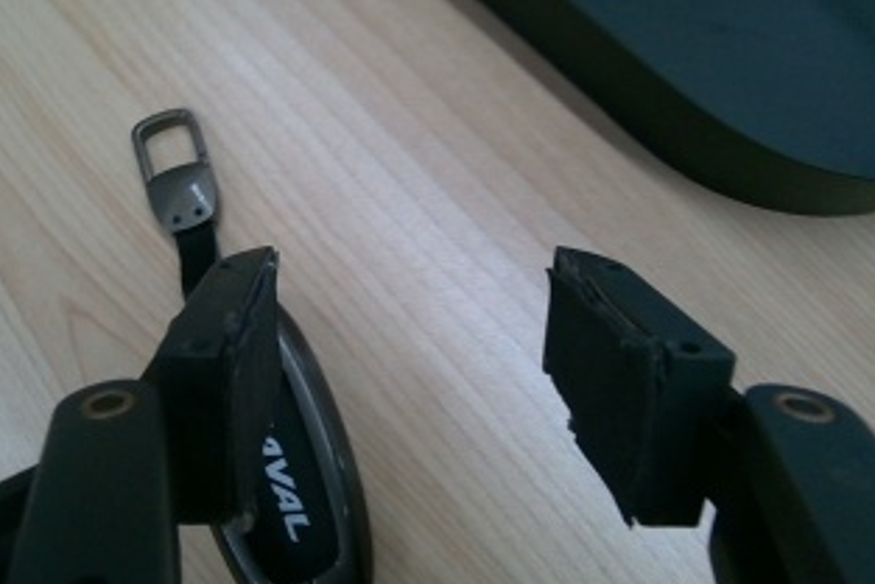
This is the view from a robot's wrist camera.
the metal key clasp real width ... 0.022 m
